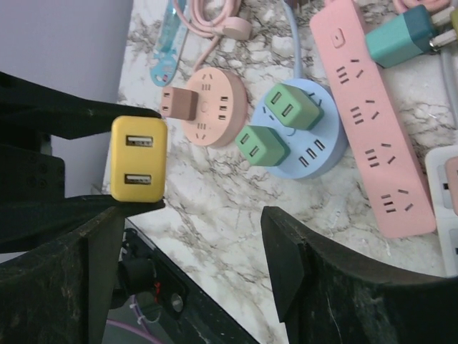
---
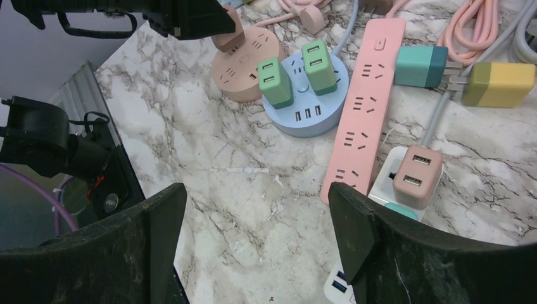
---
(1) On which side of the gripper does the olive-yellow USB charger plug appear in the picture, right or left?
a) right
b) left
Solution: a
